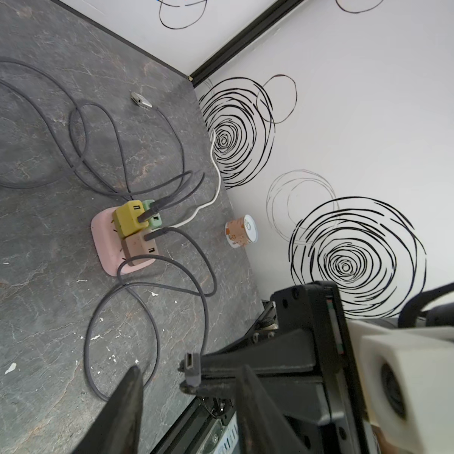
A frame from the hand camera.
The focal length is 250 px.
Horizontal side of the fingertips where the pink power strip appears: left
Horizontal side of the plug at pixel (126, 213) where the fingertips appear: right
